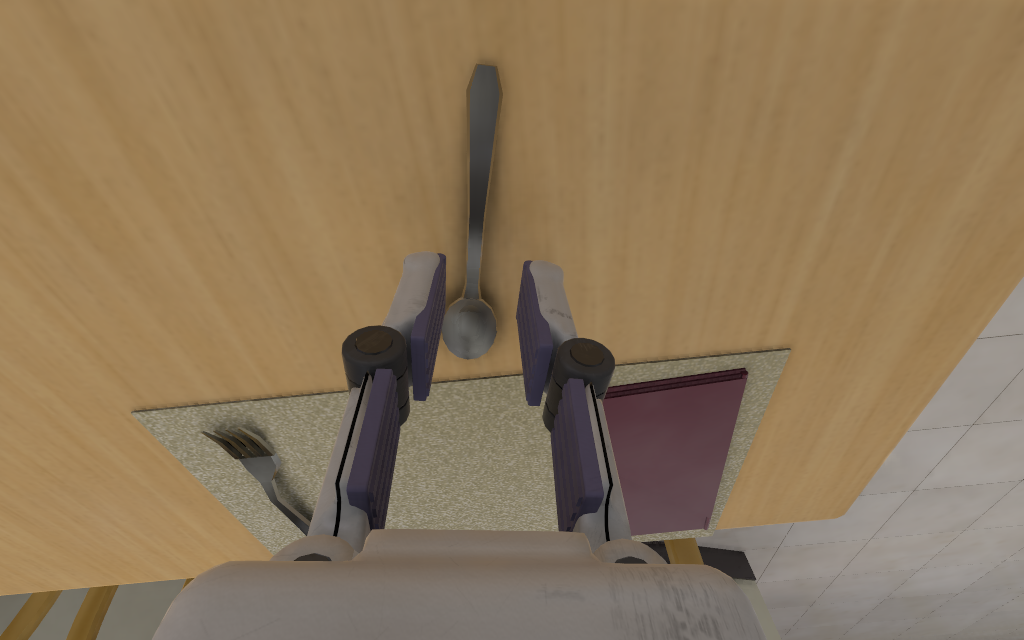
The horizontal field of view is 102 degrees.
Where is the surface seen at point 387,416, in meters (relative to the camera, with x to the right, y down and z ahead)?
(-0.026, 0.020, 0.087)

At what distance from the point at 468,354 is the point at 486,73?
0.121 meters

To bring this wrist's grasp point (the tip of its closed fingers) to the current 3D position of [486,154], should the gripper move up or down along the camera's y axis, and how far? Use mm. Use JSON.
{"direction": "up", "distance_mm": 57}

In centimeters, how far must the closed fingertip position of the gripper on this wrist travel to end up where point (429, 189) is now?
5.9

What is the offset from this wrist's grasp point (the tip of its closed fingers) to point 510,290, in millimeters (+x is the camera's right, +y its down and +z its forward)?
(9, -11, 57)

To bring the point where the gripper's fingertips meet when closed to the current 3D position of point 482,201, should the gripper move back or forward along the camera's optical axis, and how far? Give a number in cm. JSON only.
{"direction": "forward", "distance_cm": 2.4}

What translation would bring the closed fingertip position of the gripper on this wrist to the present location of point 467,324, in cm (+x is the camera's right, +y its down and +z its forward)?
(-1.2, 0.5, 6.6)

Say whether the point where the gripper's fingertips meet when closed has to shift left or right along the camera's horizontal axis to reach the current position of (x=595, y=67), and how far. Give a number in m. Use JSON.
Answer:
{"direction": "right", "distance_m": 0.038}

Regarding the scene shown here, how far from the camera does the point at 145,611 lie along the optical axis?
1597 millimetres

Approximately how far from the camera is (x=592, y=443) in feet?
0.279

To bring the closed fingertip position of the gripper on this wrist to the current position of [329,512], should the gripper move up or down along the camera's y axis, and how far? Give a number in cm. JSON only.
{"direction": "down", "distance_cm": 3.7}

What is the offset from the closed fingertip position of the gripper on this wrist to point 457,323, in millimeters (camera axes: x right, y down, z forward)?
(-16, 4, 64)

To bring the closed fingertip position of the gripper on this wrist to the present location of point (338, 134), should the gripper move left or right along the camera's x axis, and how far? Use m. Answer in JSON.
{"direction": "left", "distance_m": 0.052}

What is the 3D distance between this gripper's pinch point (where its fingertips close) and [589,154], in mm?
74

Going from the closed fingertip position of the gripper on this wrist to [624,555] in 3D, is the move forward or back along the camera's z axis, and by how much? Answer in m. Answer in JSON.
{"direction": "back", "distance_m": 0.069}

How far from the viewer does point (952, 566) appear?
2.341 meters

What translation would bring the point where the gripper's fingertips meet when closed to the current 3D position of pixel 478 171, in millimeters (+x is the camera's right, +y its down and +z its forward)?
(-3, -52, 18)

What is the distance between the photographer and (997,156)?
16.4 centimetres
